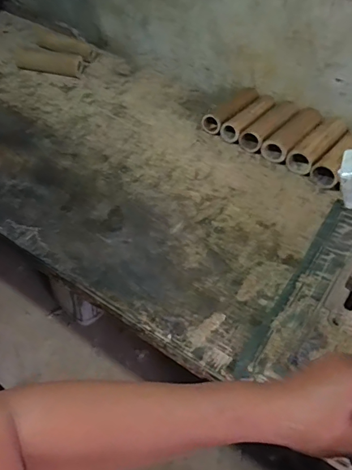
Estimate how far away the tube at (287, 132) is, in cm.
99.3
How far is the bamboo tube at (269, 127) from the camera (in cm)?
101.8
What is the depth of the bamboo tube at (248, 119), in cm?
103.1
